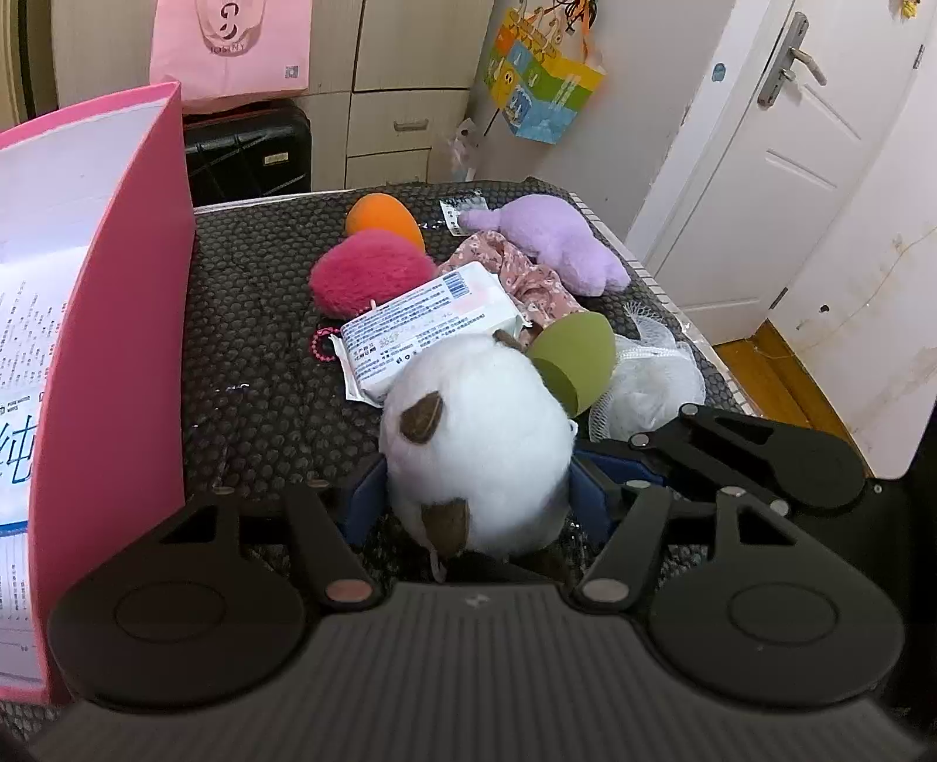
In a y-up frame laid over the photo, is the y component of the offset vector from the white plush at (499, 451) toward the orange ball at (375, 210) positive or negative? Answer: positive
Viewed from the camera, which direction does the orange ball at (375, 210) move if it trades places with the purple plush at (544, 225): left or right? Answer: right
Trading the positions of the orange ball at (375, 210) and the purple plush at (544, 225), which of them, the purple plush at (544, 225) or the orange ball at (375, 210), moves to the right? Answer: the orange ball
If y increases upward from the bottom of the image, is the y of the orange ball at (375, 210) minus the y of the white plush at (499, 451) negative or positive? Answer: positive
